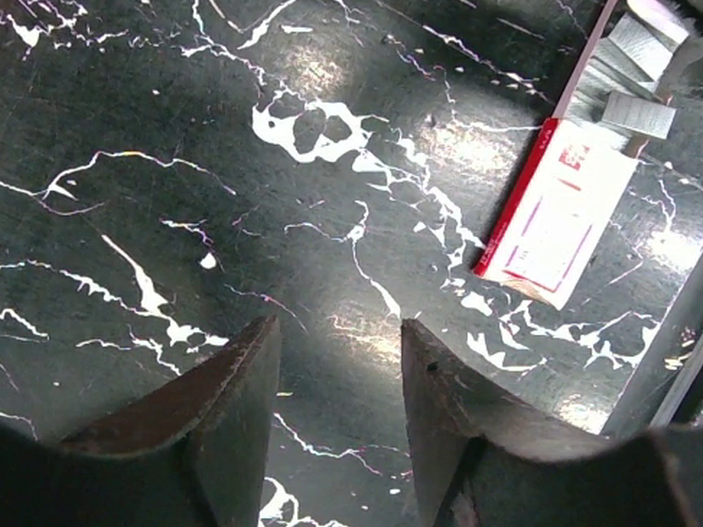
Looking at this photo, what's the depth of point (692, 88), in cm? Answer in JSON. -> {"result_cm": 19.1}
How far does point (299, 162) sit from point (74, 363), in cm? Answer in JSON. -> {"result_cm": 11.6}
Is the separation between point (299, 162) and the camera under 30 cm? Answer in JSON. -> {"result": true}
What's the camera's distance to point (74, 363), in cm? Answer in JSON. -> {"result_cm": 21.5}
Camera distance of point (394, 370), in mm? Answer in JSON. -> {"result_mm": 239}
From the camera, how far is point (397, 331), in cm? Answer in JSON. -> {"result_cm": 23.5}
